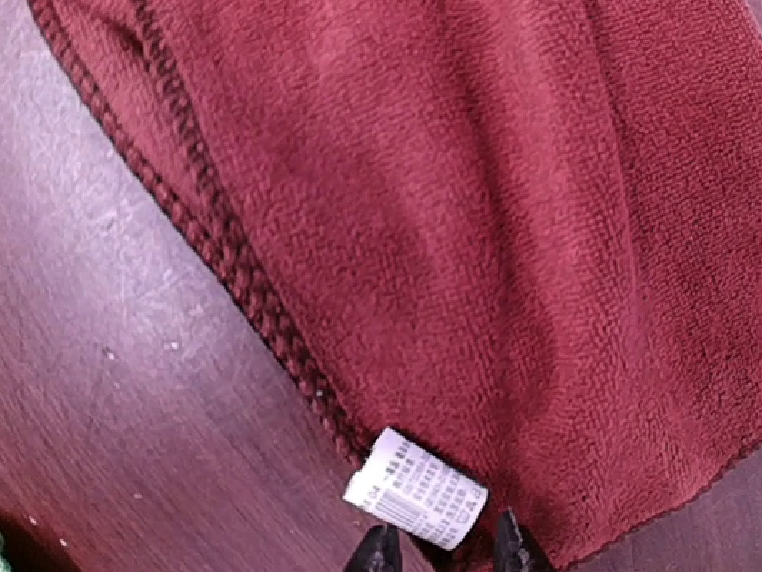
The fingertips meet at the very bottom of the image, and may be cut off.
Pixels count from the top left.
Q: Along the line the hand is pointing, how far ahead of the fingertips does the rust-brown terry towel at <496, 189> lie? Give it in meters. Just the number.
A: 0.027
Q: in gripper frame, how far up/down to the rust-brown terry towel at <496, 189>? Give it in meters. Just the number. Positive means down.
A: -0.068
